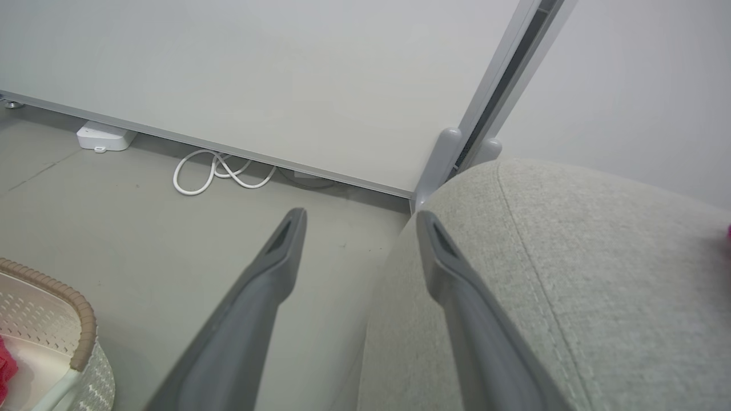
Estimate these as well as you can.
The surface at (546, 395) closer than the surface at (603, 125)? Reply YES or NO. YES
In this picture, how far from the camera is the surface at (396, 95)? About 19.2 inches.
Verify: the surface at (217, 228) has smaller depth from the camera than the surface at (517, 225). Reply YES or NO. NO
